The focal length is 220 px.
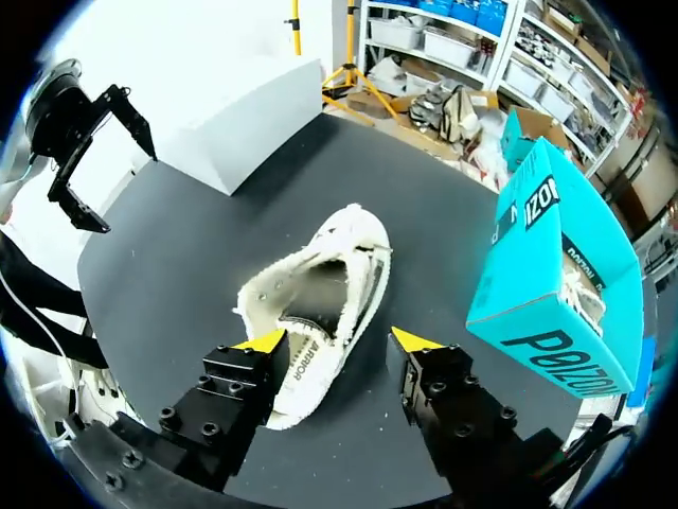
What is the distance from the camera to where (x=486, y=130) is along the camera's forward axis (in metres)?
1.256

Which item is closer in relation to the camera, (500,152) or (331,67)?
(500,152)

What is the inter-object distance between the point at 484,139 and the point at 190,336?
185.4 centimetres

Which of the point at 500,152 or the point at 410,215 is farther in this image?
the point at 500,152

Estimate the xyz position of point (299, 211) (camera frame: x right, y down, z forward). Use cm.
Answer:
(-6.0, -5.9, 31.8)

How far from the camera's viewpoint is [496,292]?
20.7 centimetres

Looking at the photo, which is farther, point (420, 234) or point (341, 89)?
point (341, 89)

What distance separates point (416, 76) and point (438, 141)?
2.451 ft

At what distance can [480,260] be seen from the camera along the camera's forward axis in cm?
28.7

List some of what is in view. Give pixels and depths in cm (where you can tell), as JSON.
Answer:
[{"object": "shoebox", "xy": [560, 264]}, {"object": "shoe", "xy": [366, 286], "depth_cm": 19.9}]

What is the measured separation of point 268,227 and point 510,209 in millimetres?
362

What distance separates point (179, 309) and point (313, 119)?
1.457 feet

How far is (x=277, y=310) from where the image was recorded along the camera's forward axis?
19.1 cm

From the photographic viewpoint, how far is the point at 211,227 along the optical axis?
0.306 meters

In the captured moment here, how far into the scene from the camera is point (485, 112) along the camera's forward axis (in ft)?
4.128

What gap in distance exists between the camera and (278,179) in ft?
1.135

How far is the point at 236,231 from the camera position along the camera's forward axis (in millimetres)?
303

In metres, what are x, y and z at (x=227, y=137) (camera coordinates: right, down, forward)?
(-0.164, -0.166, 0.264)
